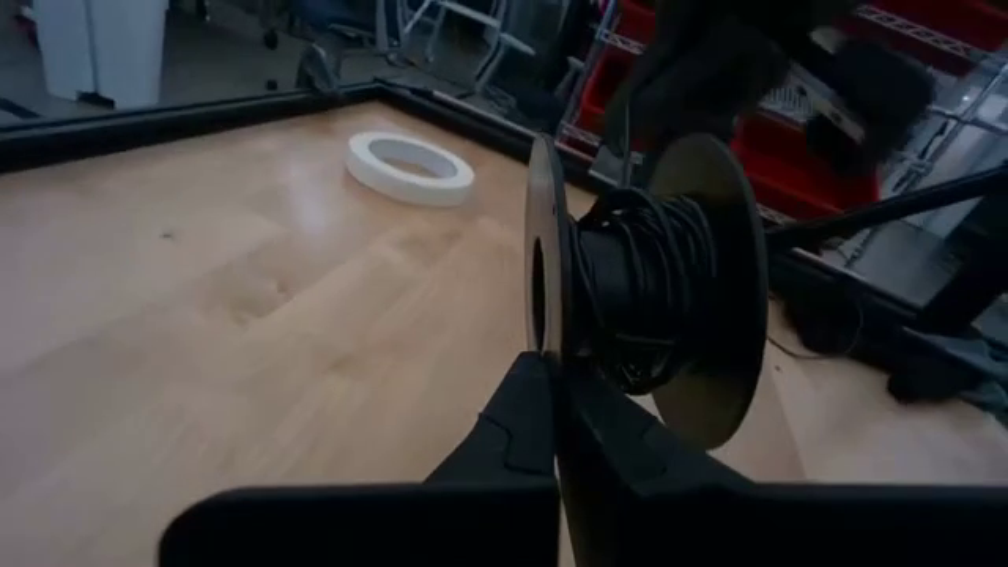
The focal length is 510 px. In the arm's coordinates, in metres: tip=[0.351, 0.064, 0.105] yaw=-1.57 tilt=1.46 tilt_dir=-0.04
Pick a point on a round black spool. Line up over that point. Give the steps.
Round black spool: pixel (640, 284)
Where the gripper would land: (554, 376)
Offset right in the image ~ 0.011 m
Offset up in the image ~ 0.010 m
Image right, in the arm's axes = (cos(yaw), sin(yaw)) = (cos(-1.57), sin(-1.57)) = (0.001, -1.000)
Image up, in the arm's axes = (-sin(yaw), cos(yaw)) = (1.000, 0.001)
Move = offset right * image right + offset up * image up = 0.011 * (0.001, -1.000) + 0.010 * (1.000, 0.001) = (0.010, -0.011) m
Target = tip + move = (0.351, 0.064) + (0.010, -0.011) = (0.361, 0.053) m
Length of the move = sqrt(0.010**2 + (-0.011)**2) = 0.015 m
Lined up to begin with (within 0.02 m)? 0.015 < 0.02, so yes
